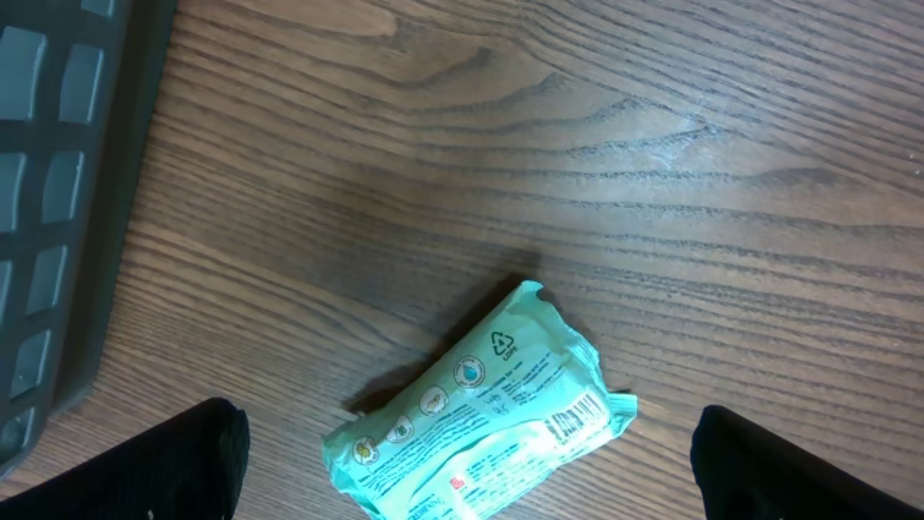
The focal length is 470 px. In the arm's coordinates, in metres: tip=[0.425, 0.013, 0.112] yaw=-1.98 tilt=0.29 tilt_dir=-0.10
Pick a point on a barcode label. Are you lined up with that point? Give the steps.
Barcode label: pixel (579, 421)
Where the gripper would land: (486, 289)
Error right in the image ≈ 0.041 m
Error up in the image ≈ -0.050 m
Image right, in the arm's axes = (cos(yaw), sin(yaw)) = (cos(-1.98), sin(-1.98)) = (-0.398, -0.917)
Image up, in the arm's axes = (-sin(yaw), cos(yaw)) = (0.917, -0.398)
Move = error right × image right + error up × image up = 0.041 × (-0.398, -0.917) + (-0.050) × (0.917, -0.398) = (-0.062, -0.018) m
New position = tip + move = (0.425, 0.013) + (-0.062, -0.018) = (0.363, -0.005) m
Length of the move = √((-0.062)² + (-0.018)²) = 0.065 m
Lined up (within 0.02 m)? 0.065 ≥ 0.02, so no
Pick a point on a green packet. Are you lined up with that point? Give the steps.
Green packet: pixel (508, 409)
Where the gripper would land: (486, 289)
Error right in the image ≈ 0.011 m
Error up in the image ≈ -0.044 m
Image right, in the arm's axes = (cos(yaw), sin(yaw)) = (cos(-1.98), sin(-1.98)) = (-0.398, -0.917)
Image up, in the arm's axes = (-sin(yaw), cos(yaw)) = (0.917, -0.398)
Move = error right × image right + error up × image up = 0.011 × (-0.398, -0.917) + (-0.044) × (0.917, -0.398) = (-0.045, 0.007) m
New position = tip + move = (0.425, 0.013) + (-0.045, 0.007) = (0.380, 0.020) m
Length of the move = √((-0.045)² + 0.007²) = 0.046 m
Lined up (within 0.02 m)? 0.046 ≥ 0.02, so no
